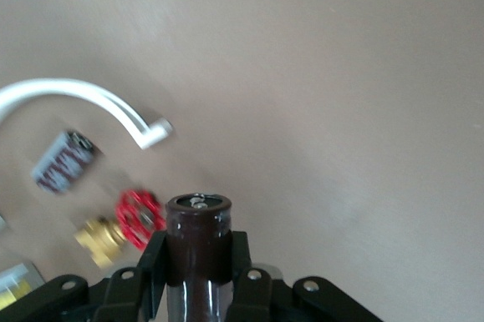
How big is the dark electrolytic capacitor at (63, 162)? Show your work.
Real span ≈ 5.1 cm
Opposite edges: (43, 188), (83, 137)
Span in pixels = √((83 - 43)² + (188 - 137)²) = 65 px
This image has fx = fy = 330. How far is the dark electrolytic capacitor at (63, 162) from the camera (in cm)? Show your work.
Distance from the camera = focal length · real span / span in pixels = 330 · 5.1 / 65 = 25.9 cm
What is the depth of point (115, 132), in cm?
28.2
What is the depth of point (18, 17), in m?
0.259
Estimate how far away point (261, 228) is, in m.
0.308
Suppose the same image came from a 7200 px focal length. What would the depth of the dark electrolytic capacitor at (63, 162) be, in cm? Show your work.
Distance from the camera = focal length · real span / span in pixels = 7200 · 5.1 / 65 = 564.9 cm
